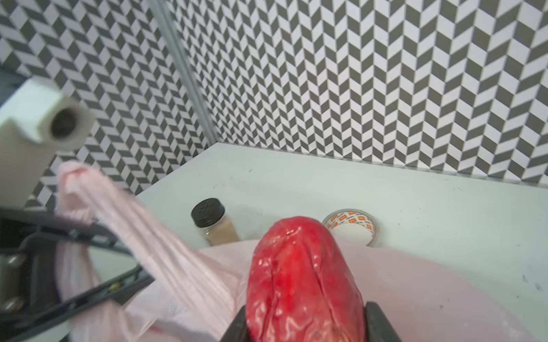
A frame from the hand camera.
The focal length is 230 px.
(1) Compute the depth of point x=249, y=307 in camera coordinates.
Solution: 0.076 meters.
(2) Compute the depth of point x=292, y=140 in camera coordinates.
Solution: 0.606 meters.
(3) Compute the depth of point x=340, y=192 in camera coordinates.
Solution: 0.434 meters.
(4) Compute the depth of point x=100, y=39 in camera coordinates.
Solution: 0.599 meters.
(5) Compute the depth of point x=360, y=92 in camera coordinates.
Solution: 0.447 meters.
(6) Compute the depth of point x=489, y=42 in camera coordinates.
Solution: 0.311 meters.
